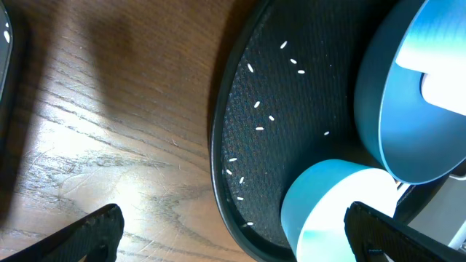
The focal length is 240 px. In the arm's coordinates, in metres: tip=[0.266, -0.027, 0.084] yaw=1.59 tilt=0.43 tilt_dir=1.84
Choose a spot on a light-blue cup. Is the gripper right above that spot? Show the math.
Light-blue cup: pixel (338, 182)
Spot straight below the gripper: (182, 135)
Gap right in the image ≈ 0.117 m
Gap up in the image ≈ -0.043 m
Image right, in the arm's axes = (cos(yaw), sin(yaw)) = (cos(1.59), sin(1.59)) = (-0.019, 1.000)
Image up, in the arm's axes = (-sin(yaw), cos(yaw)) = (-1.000, -0.019)
Move = gap right * image right + gap up * image up = 0.117 * (-0.019, 1.000) + (-0.043) * (-1.000, -0.019) = (0.041, 0.118) m
Goal = tip + move = (0.266, -0.027) + (0.041, 0.118) = (0.307, 0.091) m
Length of the move = sqrt(0.041^2 + 0.118^2) = 0.125 m
Lined up (within 0.02 m)? 0.125 >= 0.02, so no
